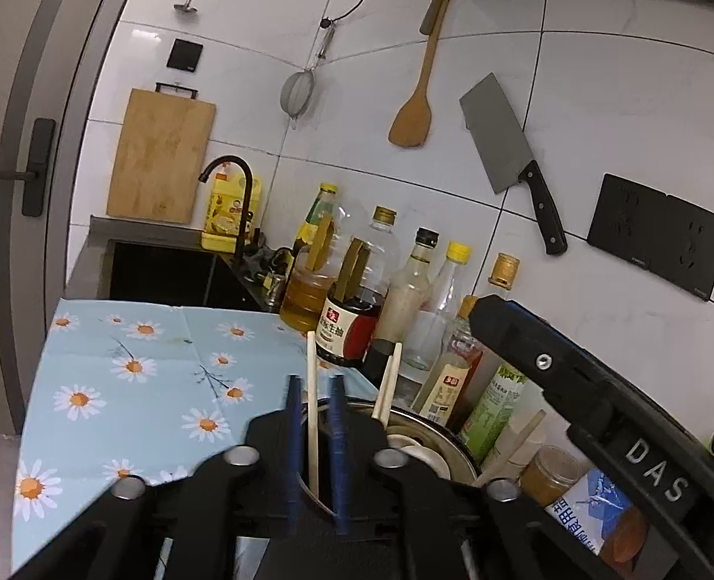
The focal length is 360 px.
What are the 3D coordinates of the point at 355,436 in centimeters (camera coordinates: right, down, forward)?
(0.0, 3.8, 9.0)

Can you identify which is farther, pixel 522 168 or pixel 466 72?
pixel 466 72

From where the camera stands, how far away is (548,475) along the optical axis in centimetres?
31.4

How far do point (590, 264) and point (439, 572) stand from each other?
1.402ft

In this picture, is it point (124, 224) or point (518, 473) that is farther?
point (124, 224)

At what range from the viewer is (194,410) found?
14.48 inches

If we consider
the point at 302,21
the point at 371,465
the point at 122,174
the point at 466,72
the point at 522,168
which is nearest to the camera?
the point at 371,465

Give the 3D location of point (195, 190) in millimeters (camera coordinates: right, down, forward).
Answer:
(-465, -294, 961)

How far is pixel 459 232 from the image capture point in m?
0.537

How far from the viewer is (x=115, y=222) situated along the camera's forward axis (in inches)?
33.51

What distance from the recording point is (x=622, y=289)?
337 mm

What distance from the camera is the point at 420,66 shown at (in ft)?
2.012

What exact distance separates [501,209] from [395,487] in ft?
1.572

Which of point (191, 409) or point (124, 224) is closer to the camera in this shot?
point (191, 409)

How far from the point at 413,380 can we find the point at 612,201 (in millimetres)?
353

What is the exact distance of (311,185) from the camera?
2.955 feet

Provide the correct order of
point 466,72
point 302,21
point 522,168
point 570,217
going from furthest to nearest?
point 302,21 > point 466,72 > point 522,168 > point 570,217

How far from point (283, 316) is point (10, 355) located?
1.013 metres

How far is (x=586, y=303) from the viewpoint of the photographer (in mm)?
375

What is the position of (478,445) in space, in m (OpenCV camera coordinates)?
(0.152, 0.187, 0.401)

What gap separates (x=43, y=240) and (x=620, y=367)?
1.299 m

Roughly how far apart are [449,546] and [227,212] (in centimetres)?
104.9

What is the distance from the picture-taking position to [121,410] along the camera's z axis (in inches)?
12.42
